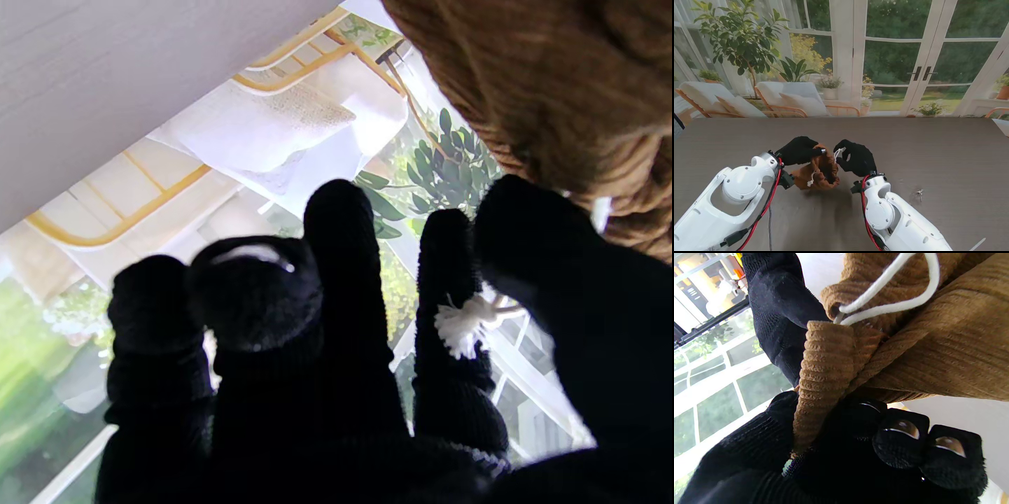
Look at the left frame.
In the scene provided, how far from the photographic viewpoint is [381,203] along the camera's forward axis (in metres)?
0.588

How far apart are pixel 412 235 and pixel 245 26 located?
37.5cm

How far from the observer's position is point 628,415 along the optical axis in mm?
54

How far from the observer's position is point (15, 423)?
0.341 m

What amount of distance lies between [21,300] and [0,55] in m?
0.271

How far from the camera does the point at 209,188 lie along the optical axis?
449mm

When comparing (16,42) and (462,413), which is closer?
(462,413)

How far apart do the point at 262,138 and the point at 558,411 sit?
66.7 centimetres

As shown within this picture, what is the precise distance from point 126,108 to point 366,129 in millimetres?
332

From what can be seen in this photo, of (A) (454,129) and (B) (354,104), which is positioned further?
(A) (454,129)

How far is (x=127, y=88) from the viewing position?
0.978ft

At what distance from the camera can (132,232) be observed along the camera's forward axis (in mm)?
408

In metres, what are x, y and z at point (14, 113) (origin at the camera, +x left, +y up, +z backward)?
(0.193, 0.083, -0.220)

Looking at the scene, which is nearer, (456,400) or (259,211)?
(456,400)

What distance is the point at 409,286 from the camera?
1.953ft

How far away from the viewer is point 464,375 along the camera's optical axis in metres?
0.110

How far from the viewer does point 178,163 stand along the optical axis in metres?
0.438

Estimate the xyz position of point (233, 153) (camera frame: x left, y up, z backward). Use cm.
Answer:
(12.6, 12.2, -46.4)

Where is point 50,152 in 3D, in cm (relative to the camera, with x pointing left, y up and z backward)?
(22.5, 7.9, -29.1)

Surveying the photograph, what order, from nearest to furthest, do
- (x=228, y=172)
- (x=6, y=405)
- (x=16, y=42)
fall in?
(x=16, y=42), (x=6, y=405), (x=228, y=172)

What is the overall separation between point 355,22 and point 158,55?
0.394 metres

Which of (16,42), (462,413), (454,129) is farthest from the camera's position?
(454,129)

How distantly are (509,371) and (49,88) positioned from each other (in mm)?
694
